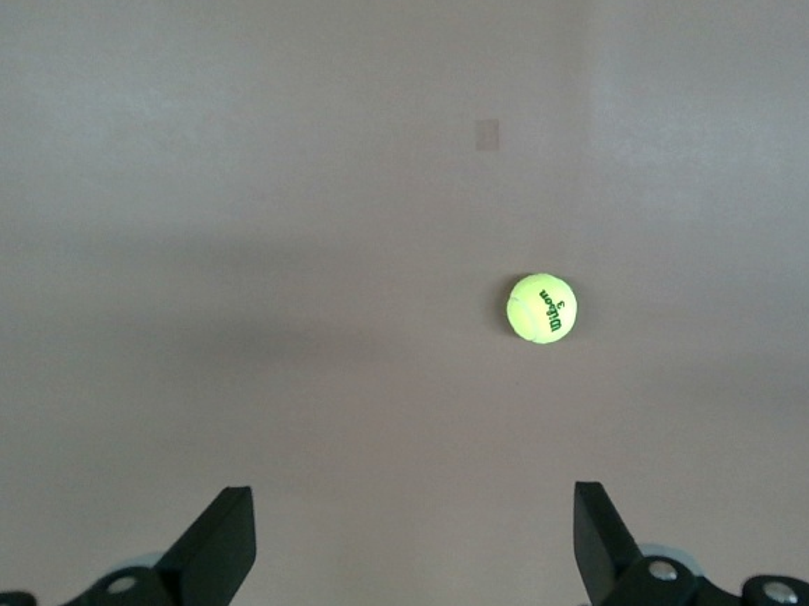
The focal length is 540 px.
**What's the along-axis gap between the gripper tips and the ball?
a: 35 cm
b: 54 cm**
a

**In the wrist camera image, what side-to-side and up-down translation aligns the tool tip with the ball?
a: right 9 cm, then up 2 cm
b: left 9 cm, then up 2 cm**
a

